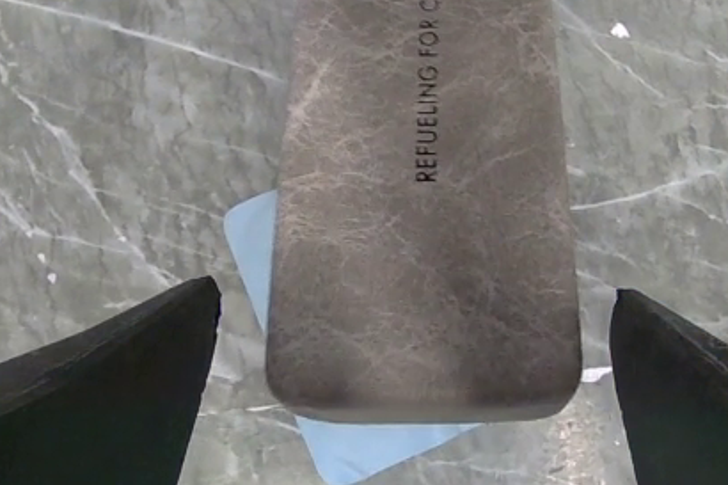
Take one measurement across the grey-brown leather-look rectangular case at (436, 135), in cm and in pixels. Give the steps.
Physical size ≈ 6.2 cm
Edges: (284, 135), (561, 135)
Size in pixels = 561 - 284 = 277 px
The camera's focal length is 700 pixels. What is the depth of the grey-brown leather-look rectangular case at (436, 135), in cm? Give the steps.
Depth = focal length × physical size / size in pixels = 700 × 6.2 / 277 = 15.7 cm
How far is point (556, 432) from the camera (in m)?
0.326
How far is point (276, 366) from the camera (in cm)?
13.4
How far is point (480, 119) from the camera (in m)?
0.158
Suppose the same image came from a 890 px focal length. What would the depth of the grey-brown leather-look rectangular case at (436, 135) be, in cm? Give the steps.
Depth = focal length × physical size / size in pixels = 890 × 6.2 / 277 = 19.9 cm
